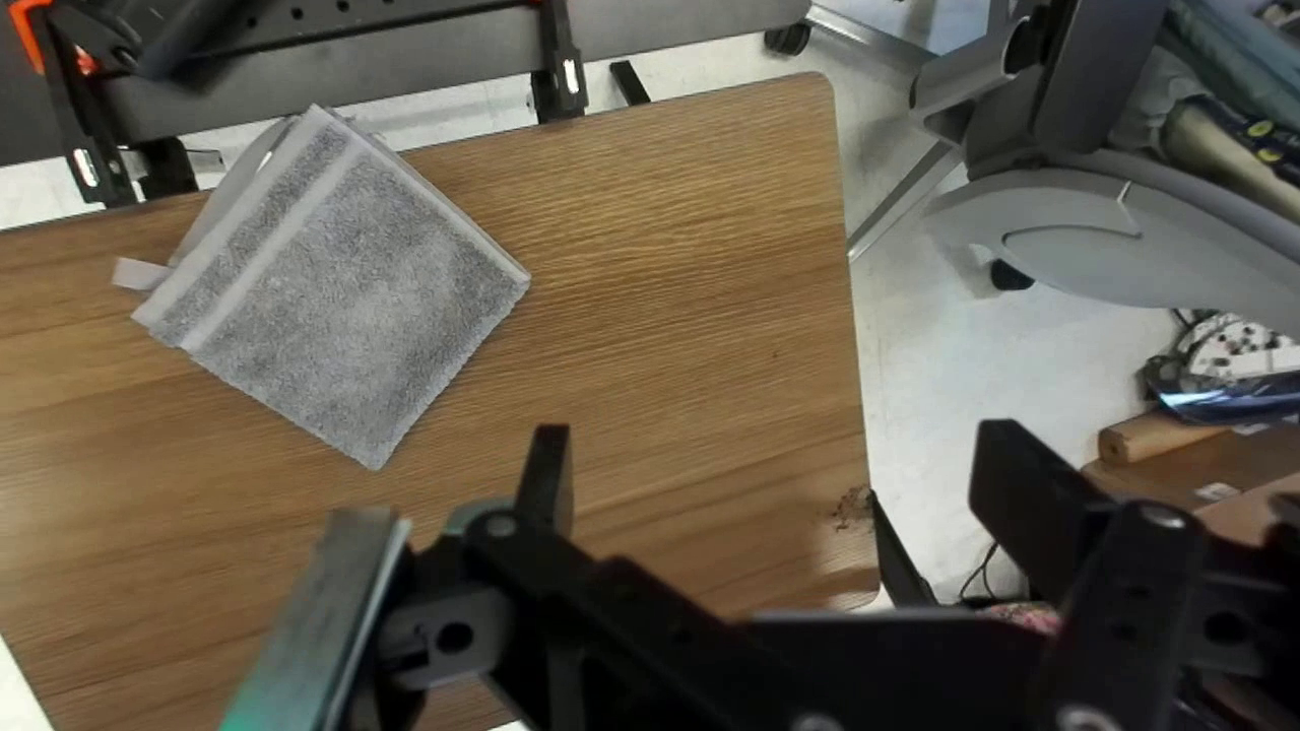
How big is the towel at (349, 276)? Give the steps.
Real size ~ 17.6 cm
Edge pixels: (251, 395), (427, 182)
Apparent size = sqrt((427 - 251)**2 + (395 - 182)**2) = 276 px
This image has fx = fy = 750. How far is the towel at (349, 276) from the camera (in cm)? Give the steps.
Depth = focal length * real size / apparent size = 750 * 17.6 / 276 = 47.8 cm
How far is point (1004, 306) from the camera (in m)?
1.637
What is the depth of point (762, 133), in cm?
53.0
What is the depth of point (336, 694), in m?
0.081
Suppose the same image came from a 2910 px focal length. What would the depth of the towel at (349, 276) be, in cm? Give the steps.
Depth = focal length * real size / apparent size = 2910 * 17.6 / 276 = 185.6 cm
